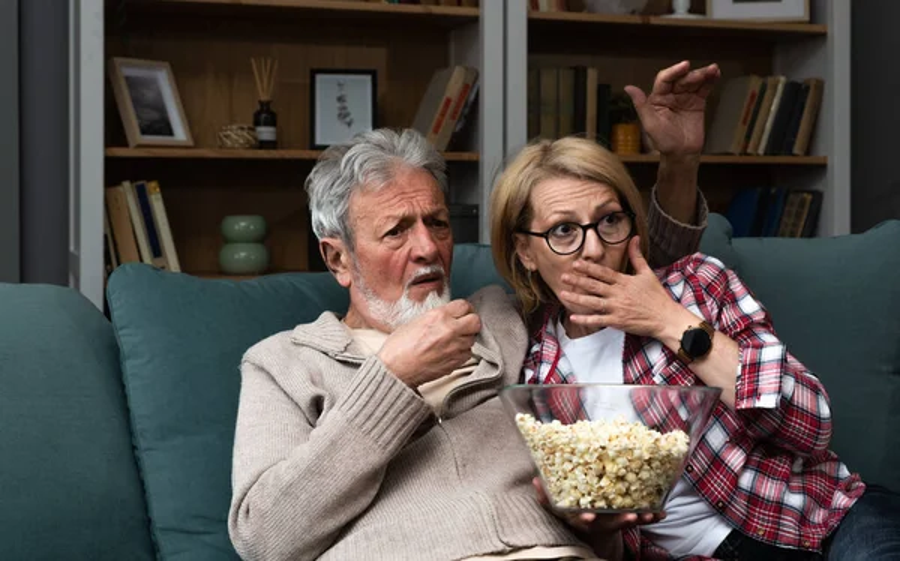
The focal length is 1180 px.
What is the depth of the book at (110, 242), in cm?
317.8
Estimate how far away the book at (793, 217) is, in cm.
373.8
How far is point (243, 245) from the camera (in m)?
3.375
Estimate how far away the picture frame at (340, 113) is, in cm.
349.2
